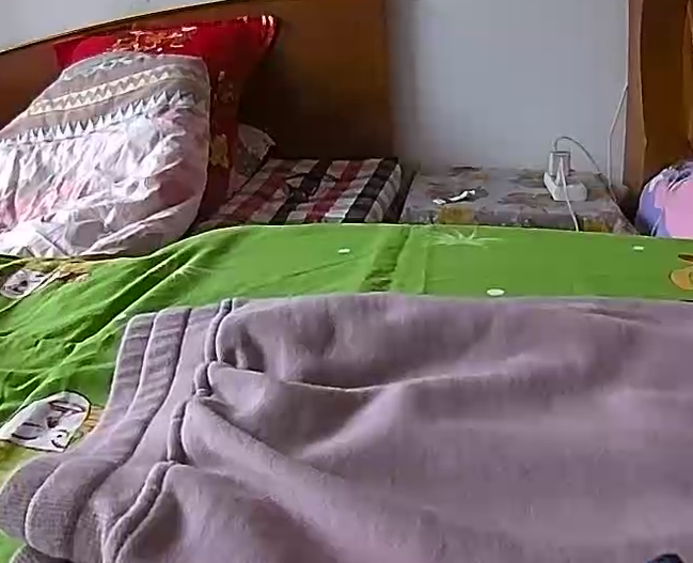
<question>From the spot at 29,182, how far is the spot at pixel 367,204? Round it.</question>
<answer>0.7 metres</answer>
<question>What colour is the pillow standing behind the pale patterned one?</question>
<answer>Red</answer>
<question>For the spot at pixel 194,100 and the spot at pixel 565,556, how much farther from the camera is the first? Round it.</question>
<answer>1.1 metres</answer>
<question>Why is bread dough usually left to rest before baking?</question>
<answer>Resting gives the yeast time to produce gas, which makes the dough rise.</answer>
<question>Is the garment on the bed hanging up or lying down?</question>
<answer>Lying down</answer>
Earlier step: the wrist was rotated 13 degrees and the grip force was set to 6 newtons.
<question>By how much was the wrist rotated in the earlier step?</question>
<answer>13 degrees</answer>
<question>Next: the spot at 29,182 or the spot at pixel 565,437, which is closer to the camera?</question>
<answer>The spot at pixel 565,437</answer>
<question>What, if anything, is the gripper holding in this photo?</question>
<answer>Nothing visible</answer>
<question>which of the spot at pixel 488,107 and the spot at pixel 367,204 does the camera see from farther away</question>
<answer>The spot at pixel 488,107</answer>
